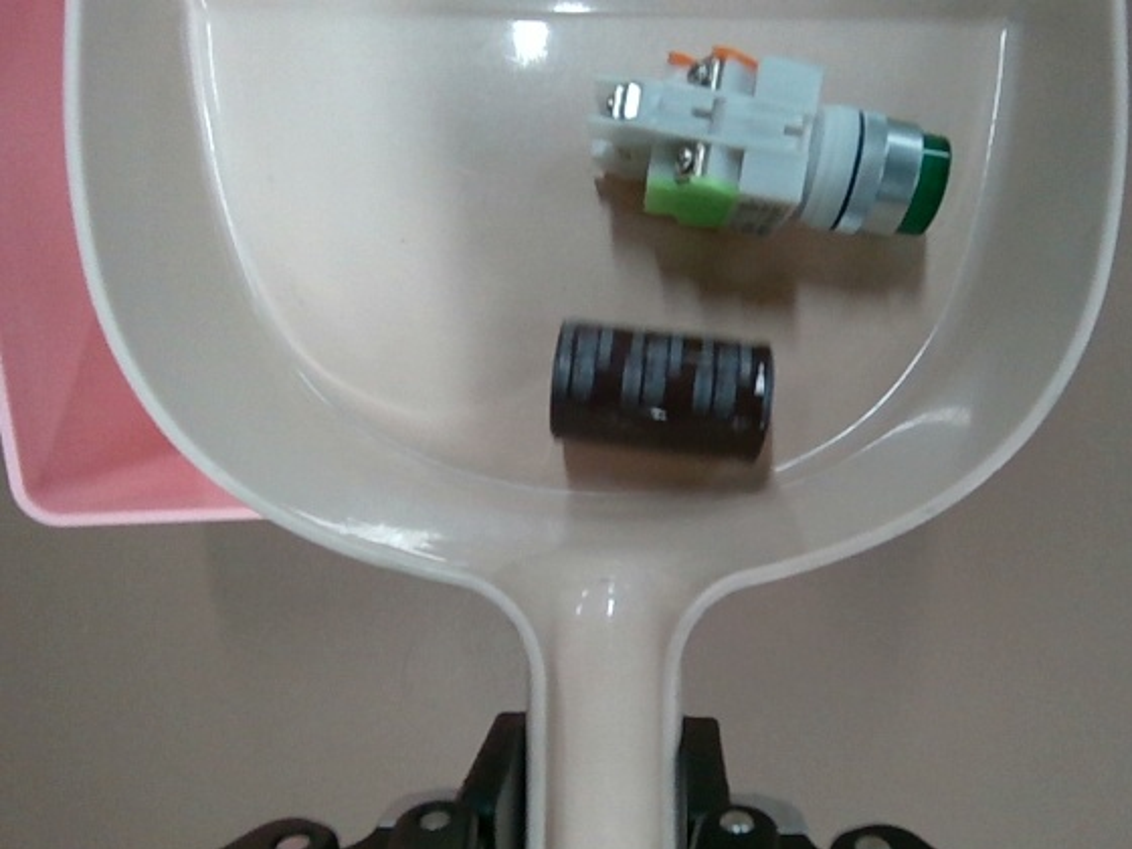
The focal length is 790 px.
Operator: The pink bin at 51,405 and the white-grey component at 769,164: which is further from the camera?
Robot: The pink bin.
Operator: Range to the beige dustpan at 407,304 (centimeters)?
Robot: About 17.6 cm.
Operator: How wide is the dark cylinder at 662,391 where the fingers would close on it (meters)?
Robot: About 0.026 m.
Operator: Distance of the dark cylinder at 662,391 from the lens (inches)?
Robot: About 6.5 in.
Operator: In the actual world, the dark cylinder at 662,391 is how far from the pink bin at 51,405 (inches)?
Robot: About 9.8 in.
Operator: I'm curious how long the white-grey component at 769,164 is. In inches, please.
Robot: About 3.0 in.
